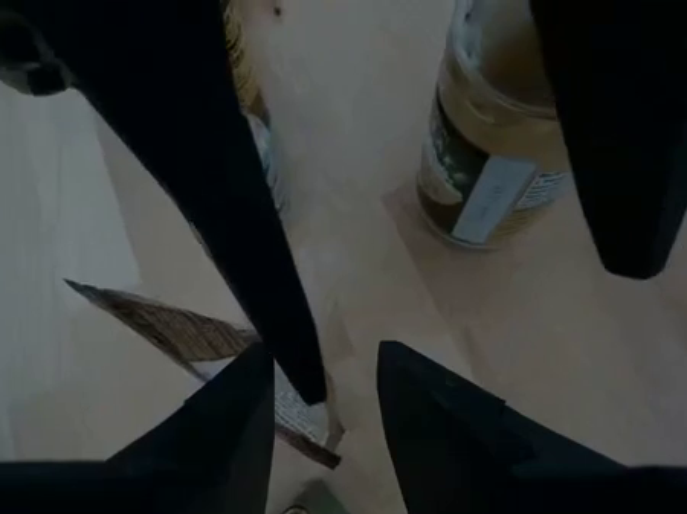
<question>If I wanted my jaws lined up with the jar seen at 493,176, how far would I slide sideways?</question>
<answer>Right by 6.0 centimetres</answer>
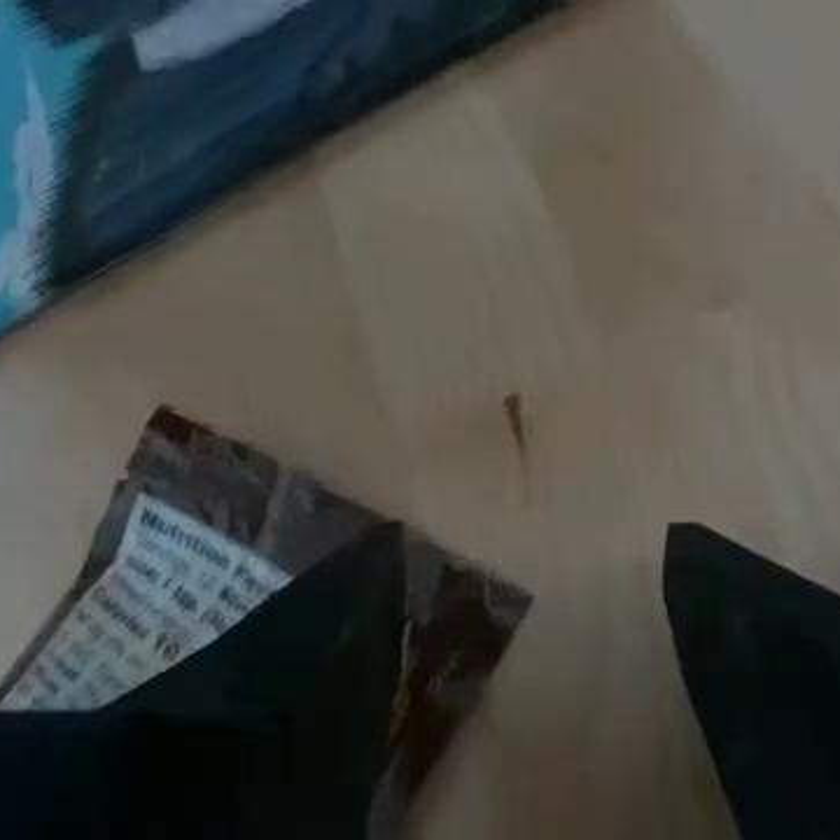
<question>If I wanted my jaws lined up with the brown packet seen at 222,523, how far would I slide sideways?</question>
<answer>Left by 5.4 centimetres</answer>
